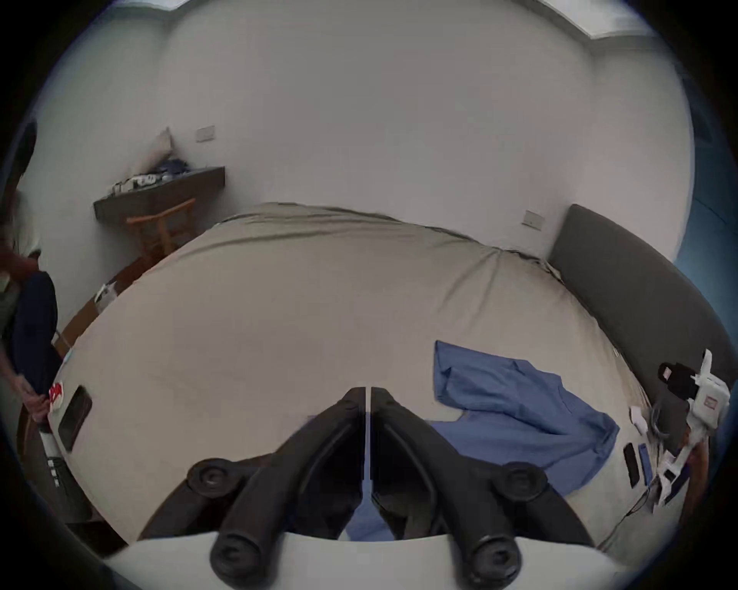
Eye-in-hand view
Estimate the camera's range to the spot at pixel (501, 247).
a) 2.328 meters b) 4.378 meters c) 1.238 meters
c
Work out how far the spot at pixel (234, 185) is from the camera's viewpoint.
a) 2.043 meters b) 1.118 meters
b
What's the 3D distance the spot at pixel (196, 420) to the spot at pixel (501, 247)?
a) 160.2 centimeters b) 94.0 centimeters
a
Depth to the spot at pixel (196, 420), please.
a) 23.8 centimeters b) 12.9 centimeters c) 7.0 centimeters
a
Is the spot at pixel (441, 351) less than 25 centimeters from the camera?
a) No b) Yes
a
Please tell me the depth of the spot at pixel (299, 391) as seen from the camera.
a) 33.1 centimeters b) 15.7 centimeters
a
